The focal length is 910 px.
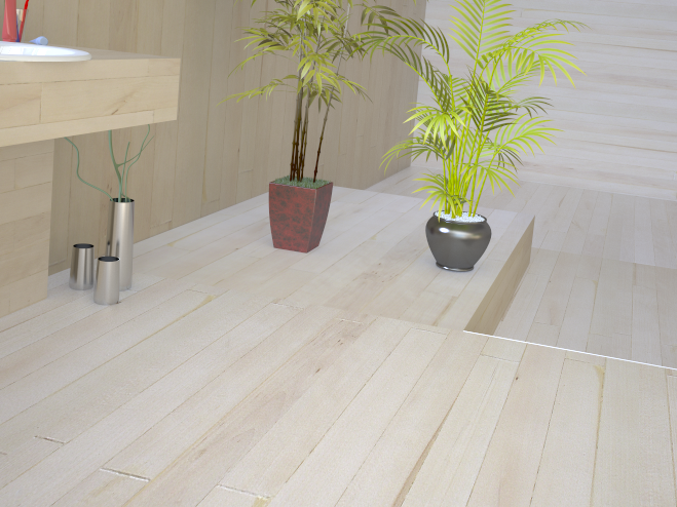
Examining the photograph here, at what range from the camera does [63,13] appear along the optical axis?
2.87 metres

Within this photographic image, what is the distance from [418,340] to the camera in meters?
2.76

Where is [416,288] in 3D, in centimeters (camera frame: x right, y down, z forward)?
(28, 12, 328)

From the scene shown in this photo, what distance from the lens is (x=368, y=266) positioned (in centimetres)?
352

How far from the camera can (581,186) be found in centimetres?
741

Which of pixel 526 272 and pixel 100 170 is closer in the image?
pixel 100 170

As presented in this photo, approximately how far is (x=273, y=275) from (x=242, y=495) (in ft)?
4.96

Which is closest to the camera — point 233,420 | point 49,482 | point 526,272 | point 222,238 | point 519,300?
point 49,482

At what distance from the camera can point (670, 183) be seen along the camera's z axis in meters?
7.18

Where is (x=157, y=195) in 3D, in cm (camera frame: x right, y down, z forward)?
(-72, -23, 367)

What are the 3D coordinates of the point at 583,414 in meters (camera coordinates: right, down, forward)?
(0.62, 0.40, 2.33)

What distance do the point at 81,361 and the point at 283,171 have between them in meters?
2.66

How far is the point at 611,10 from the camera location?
7026 millimetres

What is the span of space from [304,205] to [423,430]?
5.10ft

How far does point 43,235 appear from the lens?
2.78m

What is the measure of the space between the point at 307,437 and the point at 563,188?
5670 millimetres

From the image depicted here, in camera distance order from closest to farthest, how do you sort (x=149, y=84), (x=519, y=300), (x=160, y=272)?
1. (x=149, y=84)
2. (x=160, y=272)
3. (x=519, y=300)

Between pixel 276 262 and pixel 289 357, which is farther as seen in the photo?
pixel 276 262

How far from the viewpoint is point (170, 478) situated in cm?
187

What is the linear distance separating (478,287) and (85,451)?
1.76 metres

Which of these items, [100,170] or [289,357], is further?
[100,170]

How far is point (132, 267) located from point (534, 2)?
205 inches

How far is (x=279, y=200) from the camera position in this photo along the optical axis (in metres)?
3.59
